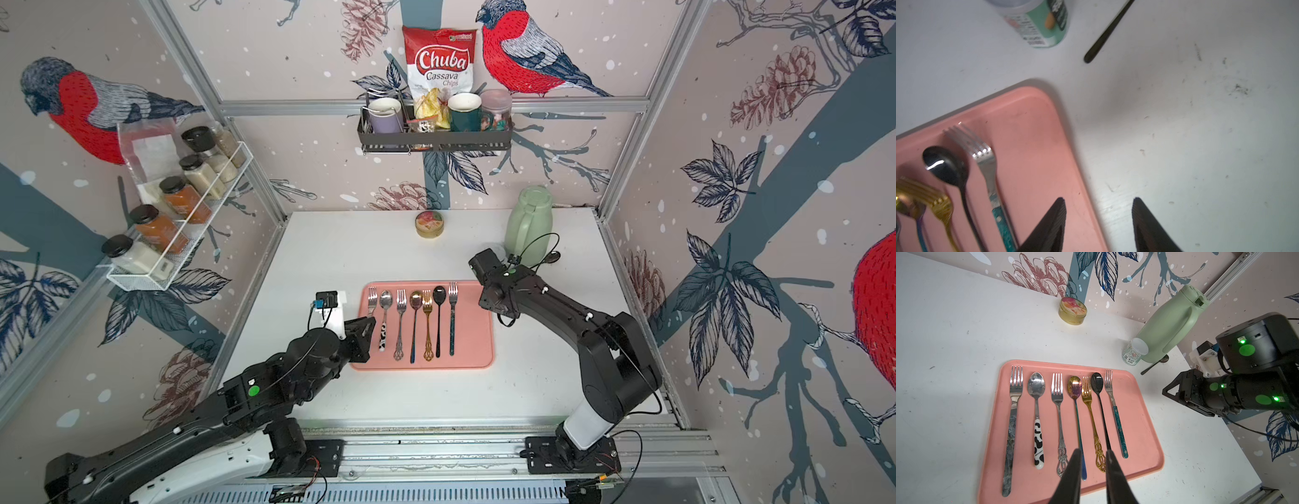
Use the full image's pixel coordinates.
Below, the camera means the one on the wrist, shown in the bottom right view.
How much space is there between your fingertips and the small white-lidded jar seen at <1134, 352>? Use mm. 420
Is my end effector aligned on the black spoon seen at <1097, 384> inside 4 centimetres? No
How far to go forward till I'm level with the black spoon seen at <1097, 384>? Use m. 0.270
